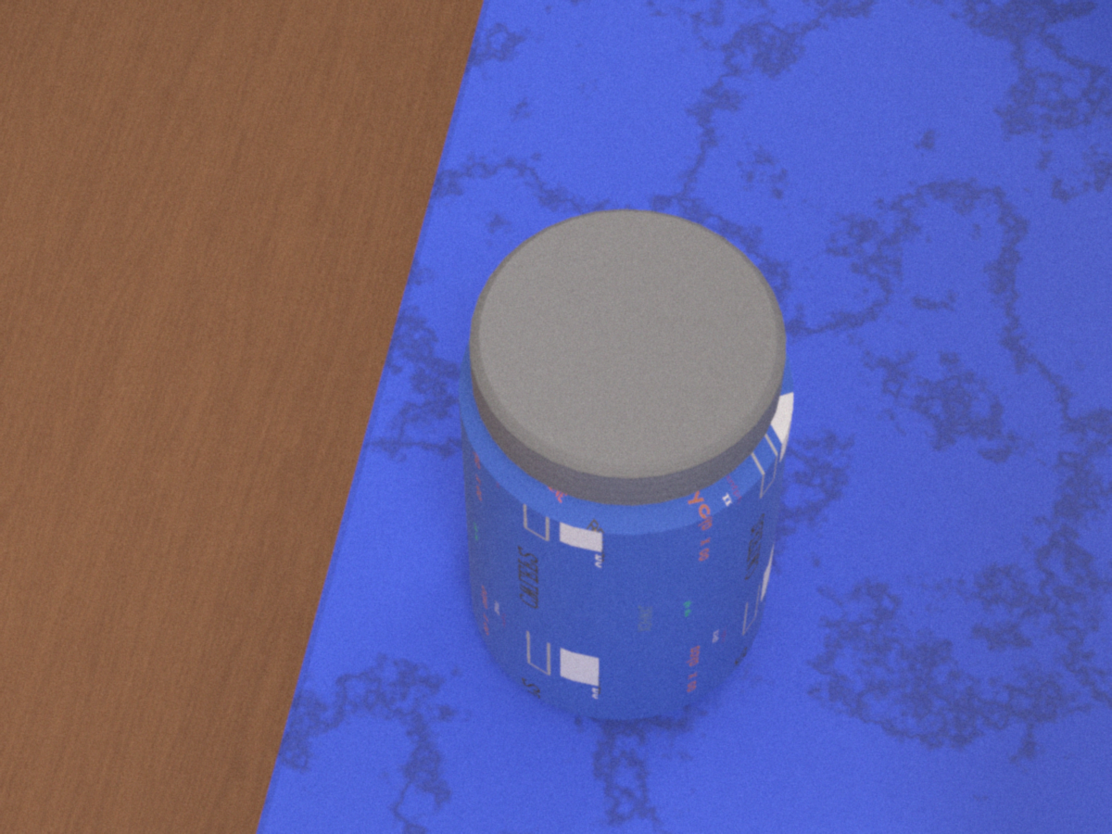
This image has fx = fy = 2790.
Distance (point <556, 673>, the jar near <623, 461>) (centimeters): 9.2
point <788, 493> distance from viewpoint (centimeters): 66.2
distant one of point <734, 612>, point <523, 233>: point <523, 233>
